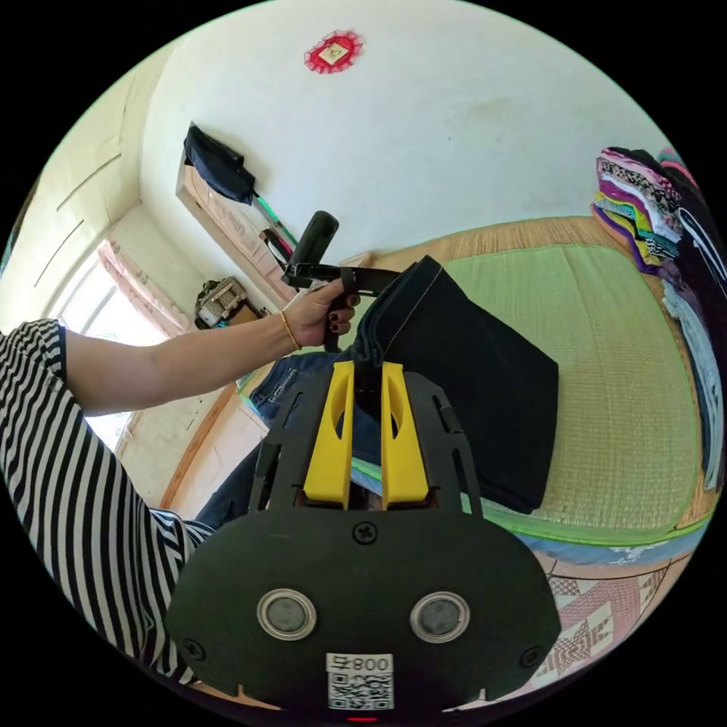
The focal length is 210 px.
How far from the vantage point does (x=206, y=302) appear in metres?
2.245

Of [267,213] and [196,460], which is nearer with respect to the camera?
[267,213]

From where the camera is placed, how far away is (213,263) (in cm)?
235.9

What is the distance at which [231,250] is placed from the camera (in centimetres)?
205.0

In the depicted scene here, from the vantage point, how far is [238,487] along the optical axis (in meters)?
0.469

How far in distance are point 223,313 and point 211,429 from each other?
2023mm

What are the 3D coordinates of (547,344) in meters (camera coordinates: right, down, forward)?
(0.413, -0.061, 0.377)

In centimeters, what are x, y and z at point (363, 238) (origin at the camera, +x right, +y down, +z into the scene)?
(-1.8, -90.8, 130.5)

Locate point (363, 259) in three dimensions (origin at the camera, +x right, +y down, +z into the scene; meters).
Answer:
(-0.022, -0.725, 1.277)

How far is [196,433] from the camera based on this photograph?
287.5 centimetres

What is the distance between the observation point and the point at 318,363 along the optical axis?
28.94 inches

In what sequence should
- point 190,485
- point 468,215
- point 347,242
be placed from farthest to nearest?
point 190,485, point 347,242, point 468,215

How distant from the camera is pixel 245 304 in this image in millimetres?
2731

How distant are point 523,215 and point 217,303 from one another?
3.185 metres

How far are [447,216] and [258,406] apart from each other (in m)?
1.336

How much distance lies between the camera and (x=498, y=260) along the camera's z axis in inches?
25.81

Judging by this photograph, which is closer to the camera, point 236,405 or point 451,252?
point 451,252

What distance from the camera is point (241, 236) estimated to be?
180.2cm

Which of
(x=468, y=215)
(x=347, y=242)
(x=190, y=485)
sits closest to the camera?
(x=468, y=215)

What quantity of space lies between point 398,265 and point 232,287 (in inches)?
96.95

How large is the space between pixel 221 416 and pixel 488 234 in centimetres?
406.5

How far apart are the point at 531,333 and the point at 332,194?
138.2cm

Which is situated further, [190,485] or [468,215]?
[190,485]
